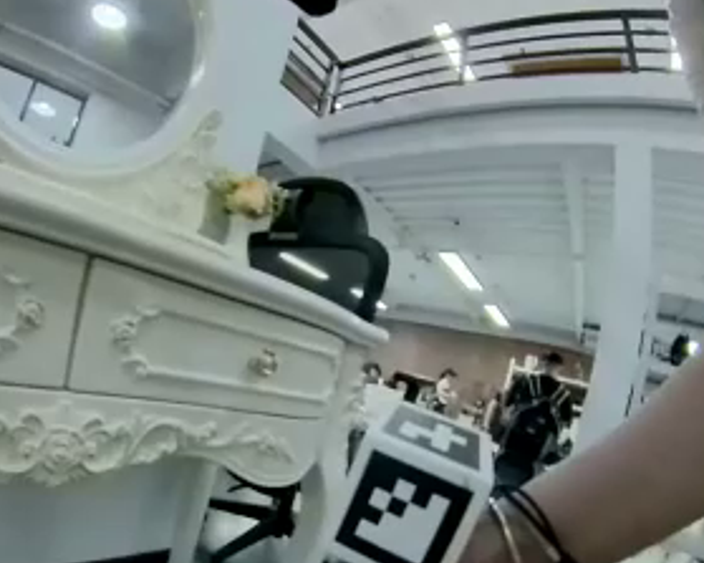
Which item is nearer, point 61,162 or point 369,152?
point 61,162

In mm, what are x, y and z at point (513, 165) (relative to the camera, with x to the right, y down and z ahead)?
(1214, -890, 2929)

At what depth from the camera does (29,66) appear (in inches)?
20.77

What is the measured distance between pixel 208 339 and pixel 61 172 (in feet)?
1.537

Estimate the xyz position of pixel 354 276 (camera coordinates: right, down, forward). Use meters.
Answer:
(0.006, -0.013, 0.919)

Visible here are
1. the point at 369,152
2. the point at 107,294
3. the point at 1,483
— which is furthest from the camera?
the point at 369,152

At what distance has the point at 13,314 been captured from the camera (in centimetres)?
21.9

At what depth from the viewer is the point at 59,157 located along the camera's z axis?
0.543 m

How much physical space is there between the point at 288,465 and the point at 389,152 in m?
3.109

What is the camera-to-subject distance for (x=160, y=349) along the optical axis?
32.8 centimetres

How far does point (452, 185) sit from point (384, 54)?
147.5cm

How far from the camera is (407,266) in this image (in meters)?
5.607

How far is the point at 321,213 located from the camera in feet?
3.338

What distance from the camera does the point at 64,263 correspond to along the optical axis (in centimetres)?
25.5

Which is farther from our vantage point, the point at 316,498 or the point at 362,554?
the point at 316,498

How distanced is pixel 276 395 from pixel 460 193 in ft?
12.706

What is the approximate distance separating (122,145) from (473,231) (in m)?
4.360

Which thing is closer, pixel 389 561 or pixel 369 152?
pixel 389 561

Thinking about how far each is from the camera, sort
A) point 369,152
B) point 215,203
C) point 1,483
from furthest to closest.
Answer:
point 369,152 > point 215,203 > point 1,483

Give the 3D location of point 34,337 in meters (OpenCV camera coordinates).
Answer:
(-0.251, 0.032, 0.233)

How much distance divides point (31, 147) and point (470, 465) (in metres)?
0.744

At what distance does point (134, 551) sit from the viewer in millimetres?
662

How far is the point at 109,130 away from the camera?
2.186ft
